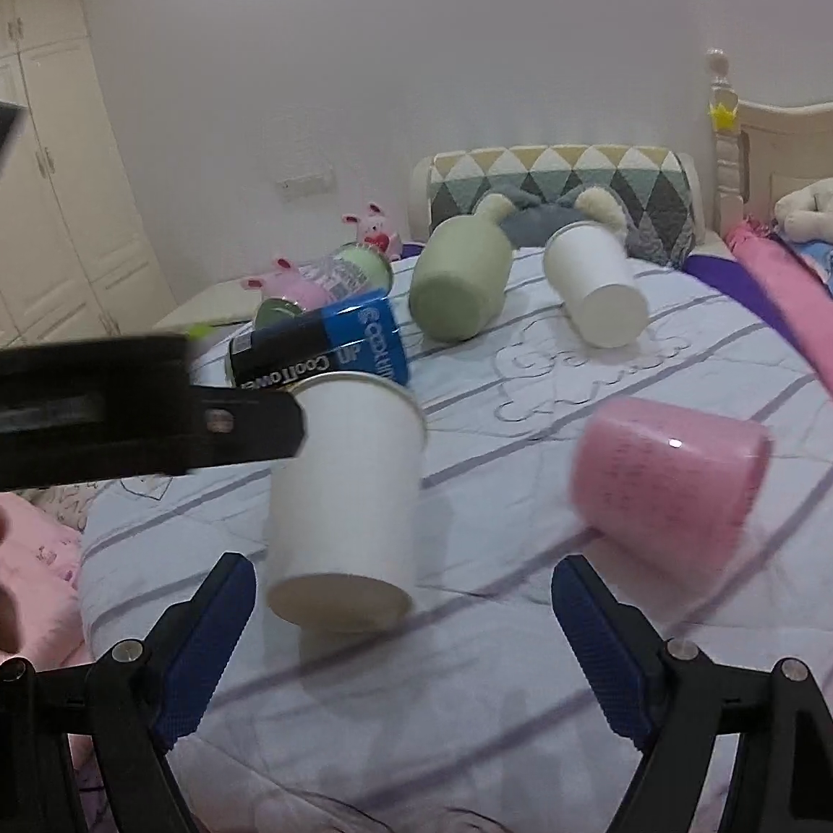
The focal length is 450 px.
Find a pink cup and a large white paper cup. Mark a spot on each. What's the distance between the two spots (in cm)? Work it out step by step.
Pink cup: pixel (664, 478), depth ~ 12.9 cm
Large white paper cup: pixel (338, 566), depth ~ 13.2 cm
Offset in the image plane ~ 10.9 cm
Depth offset = 13.2 - 12.9 = 0.3 cm
Straight-line distance = sqrt(offset in the image plane**2 + depth offset**2) = sqrt(10.9**2 + 0.3**2) = 10.9 cm
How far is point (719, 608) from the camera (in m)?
0.13
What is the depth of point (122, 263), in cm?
159.8
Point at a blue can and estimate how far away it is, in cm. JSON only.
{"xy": [351, 334], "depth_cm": 25.9}
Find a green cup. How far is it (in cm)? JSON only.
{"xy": [463, 266], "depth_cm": 30.4}
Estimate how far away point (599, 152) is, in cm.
84.6
